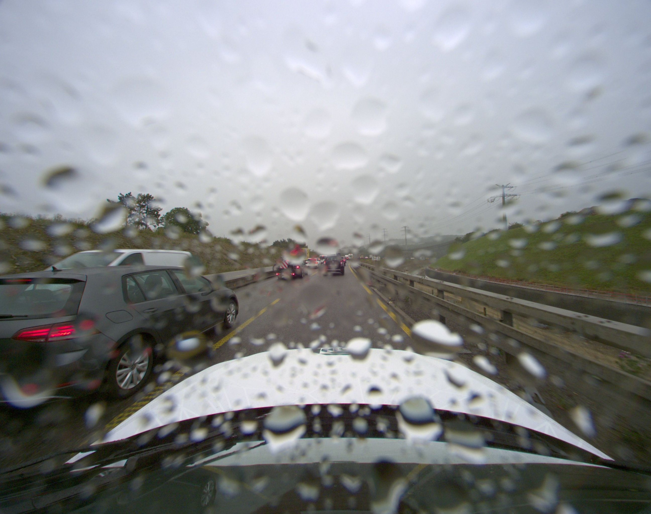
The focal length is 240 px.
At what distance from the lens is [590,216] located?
74823 mm

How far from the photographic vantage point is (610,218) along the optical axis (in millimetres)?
65581

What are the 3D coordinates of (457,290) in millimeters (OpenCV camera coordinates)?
(2233, 597, 4272)

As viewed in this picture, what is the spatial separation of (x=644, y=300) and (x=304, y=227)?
52709 mm

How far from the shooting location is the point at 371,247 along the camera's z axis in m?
16.0

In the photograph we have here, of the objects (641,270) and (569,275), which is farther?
(569,275)

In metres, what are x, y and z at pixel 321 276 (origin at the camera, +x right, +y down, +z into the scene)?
(-0.68, 1.62, 18.62)

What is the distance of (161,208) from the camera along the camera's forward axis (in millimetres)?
57521

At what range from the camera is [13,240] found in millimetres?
18089

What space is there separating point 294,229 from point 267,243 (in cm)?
197

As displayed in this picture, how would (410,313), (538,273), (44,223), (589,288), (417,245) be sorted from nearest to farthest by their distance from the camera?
(410,313)
(417,245)
(44,223)
(589,288)
(538,273)

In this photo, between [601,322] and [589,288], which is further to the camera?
[589,288]

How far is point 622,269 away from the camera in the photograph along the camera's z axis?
144ft

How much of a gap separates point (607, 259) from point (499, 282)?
74.4ft

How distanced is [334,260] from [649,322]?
46080 mm

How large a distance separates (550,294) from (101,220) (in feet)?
252

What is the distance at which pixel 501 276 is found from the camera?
245ft

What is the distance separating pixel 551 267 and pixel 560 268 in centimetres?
321

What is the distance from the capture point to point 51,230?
2228 cm

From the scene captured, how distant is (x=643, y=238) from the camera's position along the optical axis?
47216 millimetres

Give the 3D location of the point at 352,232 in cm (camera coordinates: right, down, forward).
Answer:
(149, -149, 1614)

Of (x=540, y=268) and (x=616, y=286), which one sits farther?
(x=540, y=268)

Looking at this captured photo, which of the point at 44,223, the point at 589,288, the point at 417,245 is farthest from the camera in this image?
the point at 589,288
